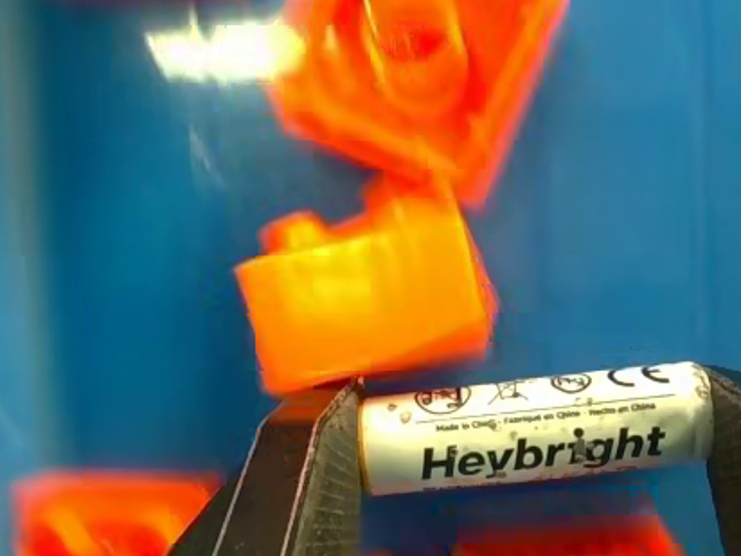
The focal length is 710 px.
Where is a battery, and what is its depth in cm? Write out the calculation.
Position in the image: (533, 425)
Opposite edges: (361, 448), (713, 410)
Size in the image = sqrt((713 - 361)^2 + (448 - 410)^2) = 354 px
Physical size ≈ 4.8 cm
Depth = focal length * physical size / size in the image = 710 * 4.8 / 354 = 9.6 cm
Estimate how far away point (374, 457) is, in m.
0.098
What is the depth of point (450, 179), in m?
0.097
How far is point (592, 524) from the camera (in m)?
0.116
